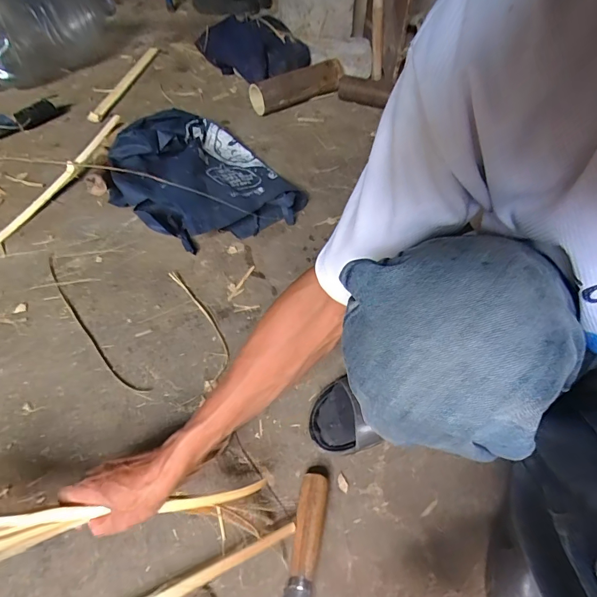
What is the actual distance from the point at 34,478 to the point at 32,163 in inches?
29.69

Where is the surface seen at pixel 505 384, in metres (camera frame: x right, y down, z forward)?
(0.089, 0.037, 0.171)

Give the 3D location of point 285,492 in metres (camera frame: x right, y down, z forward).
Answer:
(-0.018, 0.260, 0.532)

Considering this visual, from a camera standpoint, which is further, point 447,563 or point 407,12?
point 407,12

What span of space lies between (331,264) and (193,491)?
1.219ft

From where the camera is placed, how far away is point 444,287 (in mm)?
188

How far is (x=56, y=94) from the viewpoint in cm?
112.3

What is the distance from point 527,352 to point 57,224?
902 mm

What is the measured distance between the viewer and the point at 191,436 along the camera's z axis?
401 millimetres

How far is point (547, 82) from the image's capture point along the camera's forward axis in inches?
7.64

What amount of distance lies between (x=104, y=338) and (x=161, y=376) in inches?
5.18

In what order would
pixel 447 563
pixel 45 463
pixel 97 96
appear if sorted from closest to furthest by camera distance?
pixel 447 563 < pixel 45 463 < pixel 97 96

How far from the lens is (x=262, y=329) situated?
39.6 centimetres

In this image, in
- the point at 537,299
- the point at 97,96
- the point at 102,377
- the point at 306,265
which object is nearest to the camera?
the point at 537,299

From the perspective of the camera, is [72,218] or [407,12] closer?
[72,218]

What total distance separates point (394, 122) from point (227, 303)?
20.02 inches

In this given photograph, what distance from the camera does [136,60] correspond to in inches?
51.54

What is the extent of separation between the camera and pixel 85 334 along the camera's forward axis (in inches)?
26.47

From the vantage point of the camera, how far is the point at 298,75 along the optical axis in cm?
113.0

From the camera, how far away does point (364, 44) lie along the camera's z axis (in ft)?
4.035

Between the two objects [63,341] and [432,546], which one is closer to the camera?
[432,546]

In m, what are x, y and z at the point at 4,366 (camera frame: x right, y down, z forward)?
(-0.468, 0.108, 0.630)

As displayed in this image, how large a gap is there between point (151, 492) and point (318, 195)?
71.8 centimetres
